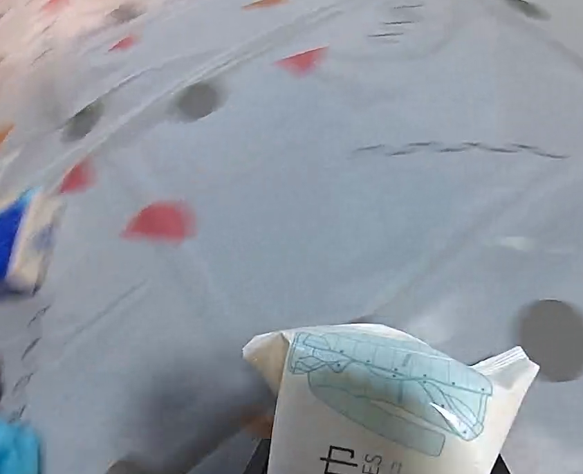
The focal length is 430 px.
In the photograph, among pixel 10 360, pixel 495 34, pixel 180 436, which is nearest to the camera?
pixel 180 436

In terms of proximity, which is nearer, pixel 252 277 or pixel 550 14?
pixel 252 277

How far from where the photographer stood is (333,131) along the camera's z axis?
0.202 meters

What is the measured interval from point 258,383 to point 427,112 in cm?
14.6

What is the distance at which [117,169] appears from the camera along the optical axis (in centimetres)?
23.2

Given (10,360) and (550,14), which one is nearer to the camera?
(10,360)

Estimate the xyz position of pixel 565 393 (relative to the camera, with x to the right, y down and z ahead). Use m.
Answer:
(0.095, 0.051, 0.117)

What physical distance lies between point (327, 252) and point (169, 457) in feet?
0.334

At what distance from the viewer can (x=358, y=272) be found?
16.1 centimetres

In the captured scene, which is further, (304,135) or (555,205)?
(304,135)

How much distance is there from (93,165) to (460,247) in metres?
0.212

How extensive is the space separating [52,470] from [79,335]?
6.5 centimetres

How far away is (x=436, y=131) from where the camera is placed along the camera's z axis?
189mm

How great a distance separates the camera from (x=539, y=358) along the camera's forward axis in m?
0.127

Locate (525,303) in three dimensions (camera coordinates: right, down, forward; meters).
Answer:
(0.086, 0.022, 0.138)

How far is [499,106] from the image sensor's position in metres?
0.189

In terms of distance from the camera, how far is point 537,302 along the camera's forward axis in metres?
0.137

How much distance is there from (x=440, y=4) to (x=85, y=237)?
0.258m

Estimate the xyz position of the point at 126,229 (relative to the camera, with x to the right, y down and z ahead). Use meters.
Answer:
(-0.084, -0.007, 0.206)

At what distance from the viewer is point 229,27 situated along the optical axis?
0.924 feet

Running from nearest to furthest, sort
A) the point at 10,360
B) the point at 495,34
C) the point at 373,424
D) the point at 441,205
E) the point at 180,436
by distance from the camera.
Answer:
the point at 373,424 → the point at 180,436 → the point at 441,205 → the point at 10,360 → the point at 495,34

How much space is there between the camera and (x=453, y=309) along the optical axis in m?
0.144
